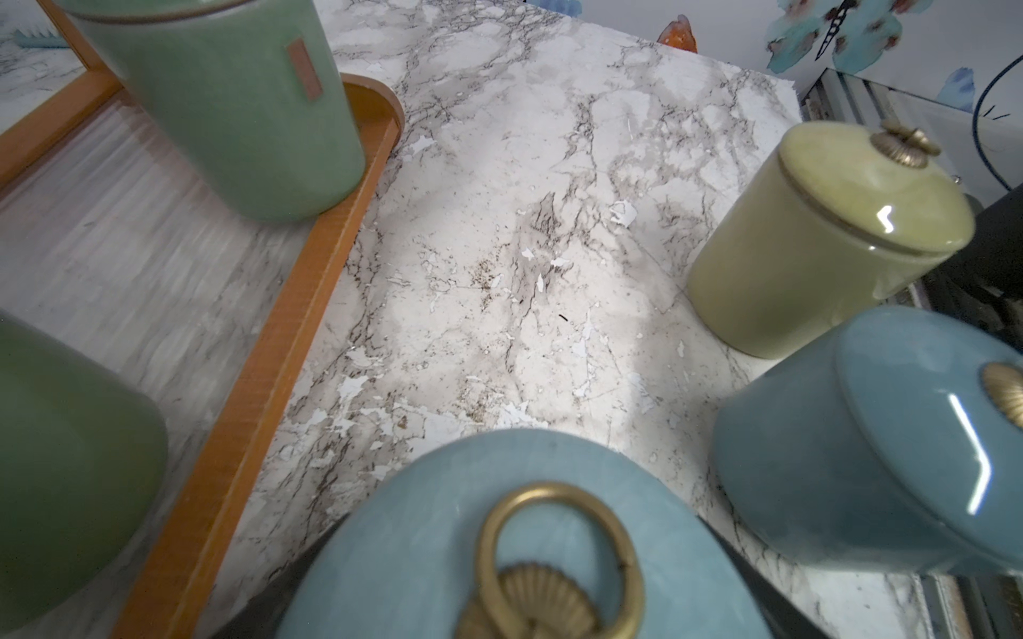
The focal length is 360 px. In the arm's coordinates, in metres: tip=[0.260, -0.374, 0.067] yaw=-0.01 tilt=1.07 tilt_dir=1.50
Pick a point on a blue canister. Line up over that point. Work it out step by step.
Blue canister: pixel (868, 444)
Spot straight below the gripper: (517, 528)
Offset right in the image ≈ 0.098 m
Offset up in the image ≈ 0.019 m
Image right, in the arm's axes = (cos(yaw), sin(yaw)) = (cos(-0.01), sin(-0.01)) = (1.000, -0.010)
Image up, in the arm's axes = (-sin(yaw), cos(yaw)) = (0.010, 1.000)
Move = offset right × image right + offset up × image up = 0.098 × (1.000, -0.010) + 0.019 × (0.010, 1.000) = (0.098, 0.018) m
Target = tip + move = (0.260, -0.374) + (0.098, 0.018) = (0.358, -0.356) m
Length of the move = √(0.098² + 0.018²) = 0.100 m
Lined up already (within 0.02 m)? 0.100 ≥ 0.02, so no
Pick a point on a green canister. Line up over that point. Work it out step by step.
Green canister: pixel (225, 67)
Spot straight below the gripper: (517, 528)
Offset right in the image ≈ -0.104 m
Offset up in the image ≈ 0.125 m
Image right, in the arm's axes = (cos(yaw), sin(yaw)) = (cos(-0.01), sin(-0.01)) = (1.000, -0.010)
Image up, in the arm's axes = (-sin(yaw), cos(yaw)) = (0.010, 1.000)
Move = offset right × image right + offset up × image up = -0.104 × (1.000, -0.010) + 0.125 × (0.010, 1.000) = (-0.103, 0.126) m
Target = tip + move = (0.260, -0.374) + (-0.103, 0.126) = (0.157, -0.248) m
Length of the move = √((-0.103)² + 0.126²) = 0.163 m
Lined up already (within 0.02 m)? 0.163 ≥ 0.02, so no
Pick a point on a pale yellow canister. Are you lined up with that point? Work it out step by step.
Pale yellow canister: pixel (850, 216)
Spot straight below the gripper: (517, 528)
Offset right in the image ≈ 0.121 m
Offset up in the image ≈ 0.094 m
Image right, in the arm's axes = (cos(yaw), sin(yaw)) = (cos(-0.01), sin(-0.01)) = (1.000, -0.010)
Image up, in the arm's axes = (-sin(yaw), cos(yaw)) = (0.010, 1.000)
Move = offset right × image right + offset up × image up = 0.121 × (1.000, -0.010) + 0.094 × (0.010, 1.000) = (0.122, 0.093) m
Target = tip + move = (0.260, -0.374) + (0.122, 0.093) = (0.382, -0.281) m
Length of the move = √(0.122² + 0.093²) = 0.153 m
Lined up (within 0.02 m)? 0.153 ≥ 0.02, so no
